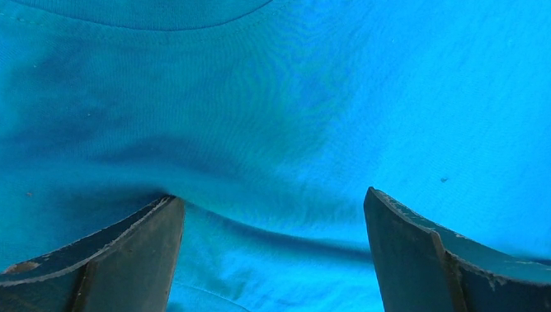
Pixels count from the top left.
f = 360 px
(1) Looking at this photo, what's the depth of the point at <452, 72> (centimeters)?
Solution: Approximately 20 centimeters
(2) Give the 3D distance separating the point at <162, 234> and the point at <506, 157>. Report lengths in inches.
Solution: Approximately 9 inches
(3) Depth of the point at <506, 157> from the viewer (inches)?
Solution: Approximately 10 inches
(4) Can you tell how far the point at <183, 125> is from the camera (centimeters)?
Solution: Approximately 14 centimeters
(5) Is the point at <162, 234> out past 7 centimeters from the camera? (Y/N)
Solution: Y
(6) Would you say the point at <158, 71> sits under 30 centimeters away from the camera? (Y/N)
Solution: Y
